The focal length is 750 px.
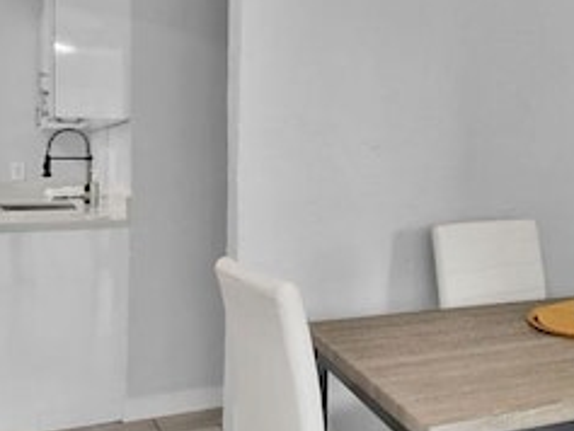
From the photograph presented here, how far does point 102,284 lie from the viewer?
3517 mm

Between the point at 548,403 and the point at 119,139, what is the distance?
134 inches

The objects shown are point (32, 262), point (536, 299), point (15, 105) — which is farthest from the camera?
point (15, 105)

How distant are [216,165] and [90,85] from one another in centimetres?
73

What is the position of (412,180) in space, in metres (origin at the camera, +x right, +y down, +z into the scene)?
(0.41, -0.11, 2.36)

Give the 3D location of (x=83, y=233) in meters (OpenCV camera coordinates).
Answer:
(-0.85, 0.07, 3.47)

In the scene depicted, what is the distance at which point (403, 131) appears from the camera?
2334mm

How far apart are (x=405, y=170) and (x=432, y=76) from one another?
0.32 m

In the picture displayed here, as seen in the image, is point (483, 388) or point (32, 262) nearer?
point (483, 388)

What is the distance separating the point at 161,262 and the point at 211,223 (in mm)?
283

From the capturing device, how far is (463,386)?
4.63ft

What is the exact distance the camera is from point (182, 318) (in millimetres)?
3602

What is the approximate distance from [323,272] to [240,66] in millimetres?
653

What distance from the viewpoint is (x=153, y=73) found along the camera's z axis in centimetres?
349

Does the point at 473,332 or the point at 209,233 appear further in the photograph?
the point at 209,233

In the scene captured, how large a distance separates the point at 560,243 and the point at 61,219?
215 cm

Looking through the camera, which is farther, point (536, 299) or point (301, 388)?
point (536, 299)

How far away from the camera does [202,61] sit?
3551mm

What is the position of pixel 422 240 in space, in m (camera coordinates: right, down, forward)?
(0.44, 0.08, 2.38)

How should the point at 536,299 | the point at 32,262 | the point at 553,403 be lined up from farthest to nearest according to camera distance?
1. the point at 32,262
2. the point at 536,299
3. the point at 553,403

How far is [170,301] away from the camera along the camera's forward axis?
358 centimetres

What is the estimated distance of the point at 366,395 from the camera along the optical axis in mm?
1520

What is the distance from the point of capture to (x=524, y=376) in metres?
1.45
